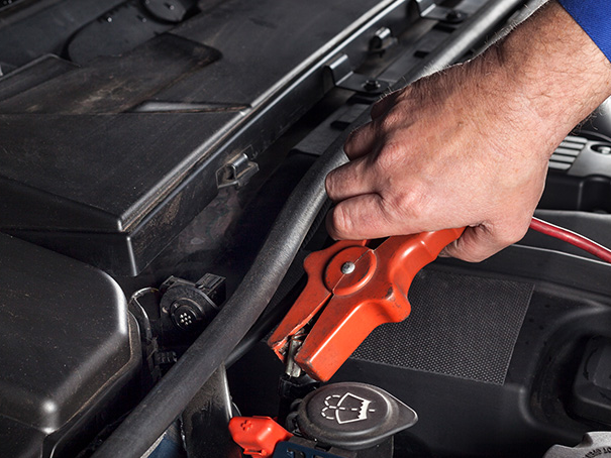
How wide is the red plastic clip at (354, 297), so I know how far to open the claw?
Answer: 4.9cm
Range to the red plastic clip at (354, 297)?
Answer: 61.5cm
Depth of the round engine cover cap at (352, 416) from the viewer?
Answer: 57.1cm
